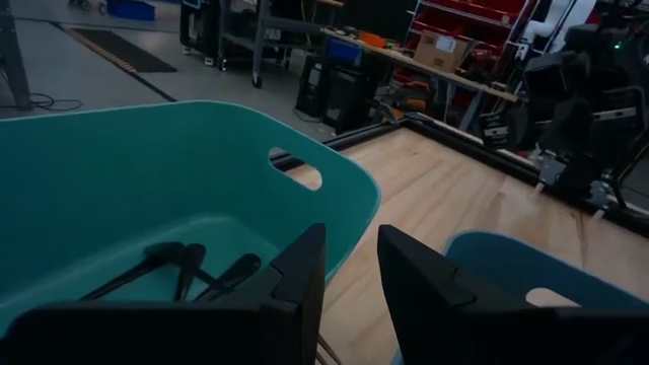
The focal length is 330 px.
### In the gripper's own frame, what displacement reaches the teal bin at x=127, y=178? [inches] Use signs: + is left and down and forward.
[6.5, 1.0, 5.6]

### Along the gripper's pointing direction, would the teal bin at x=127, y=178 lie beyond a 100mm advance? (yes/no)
Yes.

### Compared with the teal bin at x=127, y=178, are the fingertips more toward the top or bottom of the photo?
Bottom.

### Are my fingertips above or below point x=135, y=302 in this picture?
Above.

